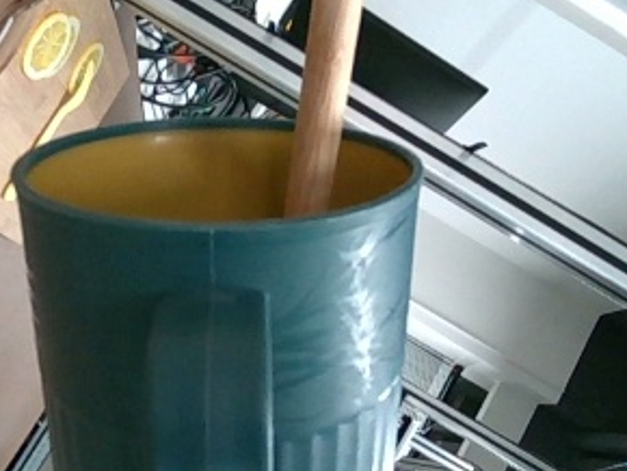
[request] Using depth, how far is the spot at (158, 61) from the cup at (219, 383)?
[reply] approx 1043 mm
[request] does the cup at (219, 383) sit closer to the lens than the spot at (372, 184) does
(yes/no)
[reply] yes
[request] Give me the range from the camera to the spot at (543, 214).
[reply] Roughly 803 mm from the viewpoint.
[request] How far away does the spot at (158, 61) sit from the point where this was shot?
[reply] Roughly 1118 mm.
